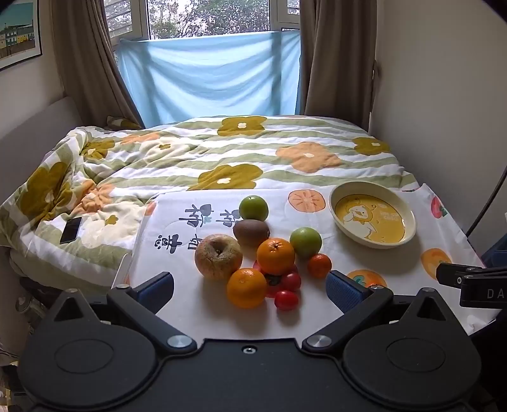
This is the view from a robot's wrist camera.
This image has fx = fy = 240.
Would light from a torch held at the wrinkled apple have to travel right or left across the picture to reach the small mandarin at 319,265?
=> Right
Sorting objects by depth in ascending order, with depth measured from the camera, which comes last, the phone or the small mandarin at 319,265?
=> The phone
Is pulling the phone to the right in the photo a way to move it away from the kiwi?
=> No
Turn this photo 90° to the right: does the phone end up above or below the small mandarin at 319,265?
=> Above
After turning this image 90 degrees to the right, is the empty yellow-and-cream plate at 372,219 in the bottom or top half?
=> Bottom
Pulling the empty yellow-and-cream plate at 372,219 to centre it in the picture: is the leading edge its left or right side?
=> Left
